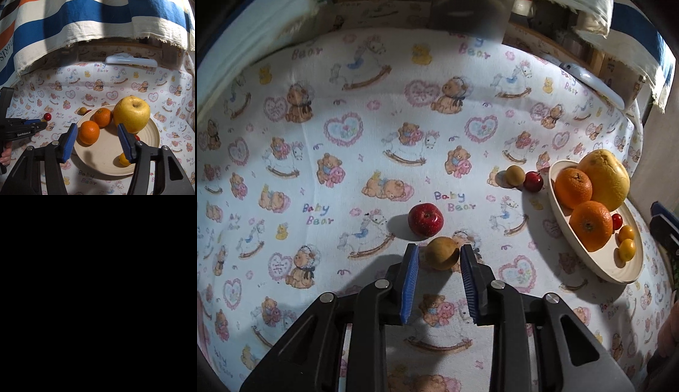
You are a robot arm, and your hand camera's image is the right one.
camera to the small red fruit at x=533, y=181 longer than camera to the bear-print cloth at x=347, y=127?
Yes.
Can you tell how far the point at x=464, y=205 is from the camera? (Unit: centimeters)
17.4 cm.
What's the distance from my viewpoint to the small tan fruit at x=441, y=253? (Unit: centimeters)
11.6 cm.
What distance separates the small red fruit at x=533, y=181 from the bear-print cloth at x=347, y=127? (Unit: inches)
7.9 in.
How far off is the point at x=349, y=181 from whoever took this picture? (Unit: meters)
0.165 m.
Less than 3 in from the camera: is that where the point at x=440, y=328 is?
No.
